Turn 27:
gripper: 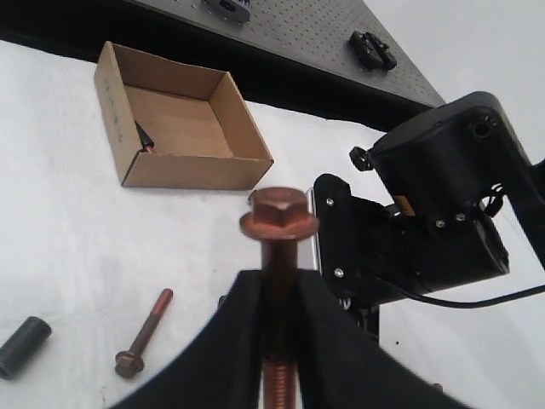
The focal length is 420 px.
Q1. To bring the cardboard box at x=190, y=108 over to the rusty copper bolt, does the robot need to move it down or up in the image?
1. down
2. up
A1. 1

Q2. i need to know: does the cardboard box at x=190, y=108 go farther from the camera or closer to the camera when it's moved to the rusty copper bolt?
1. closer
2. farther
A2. 1

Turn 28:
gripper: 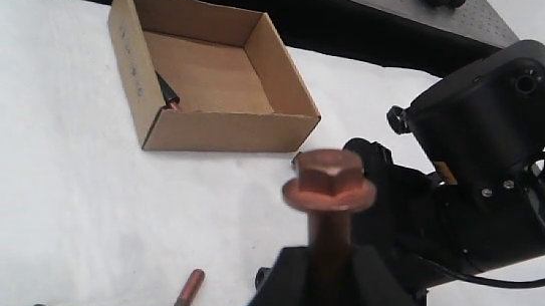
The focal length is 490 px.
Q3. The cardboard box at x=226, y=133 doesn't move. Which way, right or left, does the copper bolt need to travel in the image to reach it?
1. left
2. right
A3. 1

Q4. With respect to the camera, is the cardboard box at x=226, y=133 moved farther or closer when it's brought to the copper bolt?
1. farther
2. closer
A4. 2

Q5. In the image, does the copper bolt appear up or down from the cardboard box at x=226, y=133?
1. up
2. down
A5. 2

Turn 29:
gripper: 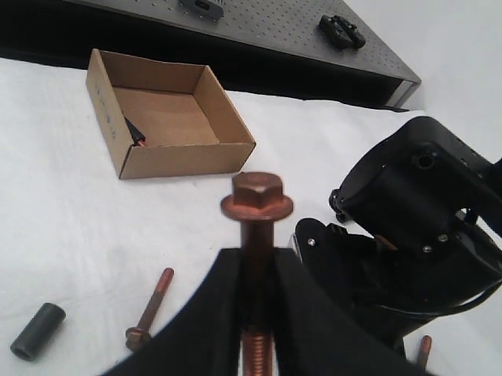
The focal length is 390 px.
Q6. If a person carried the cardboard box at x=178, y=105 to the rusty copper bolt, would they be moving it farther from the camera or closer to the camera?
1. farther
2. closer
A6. 2

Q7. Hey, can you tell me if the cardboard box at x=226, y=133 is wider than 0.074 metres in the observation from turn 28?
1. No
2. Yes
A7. 2

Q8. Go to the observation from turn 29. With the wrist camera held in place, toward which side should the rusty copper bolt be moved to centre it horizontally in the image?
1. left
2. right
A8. 2

